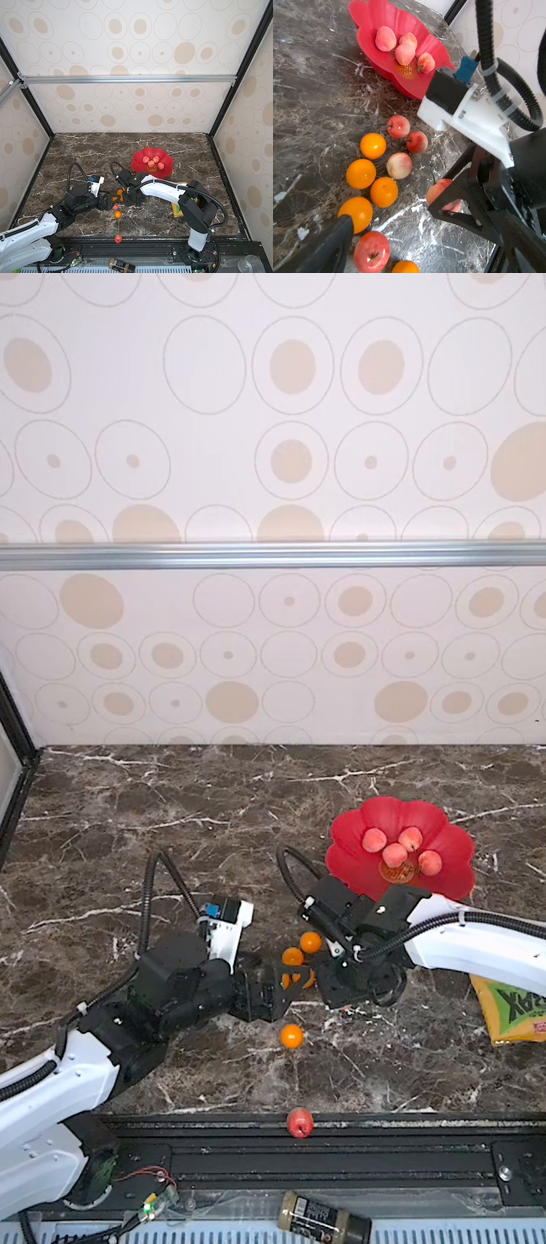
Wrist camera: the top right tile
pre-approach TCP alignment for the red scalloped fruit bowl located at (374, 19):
Left 10.8 centimeters, up 14.7 centimeters.
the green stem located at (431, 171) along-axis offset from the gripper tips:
15.3 centimeters.
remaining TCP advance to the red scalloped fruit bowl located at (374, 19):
31.9 centimeters.
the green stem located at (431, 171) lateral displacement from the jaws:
Right 0.9 centimeters.
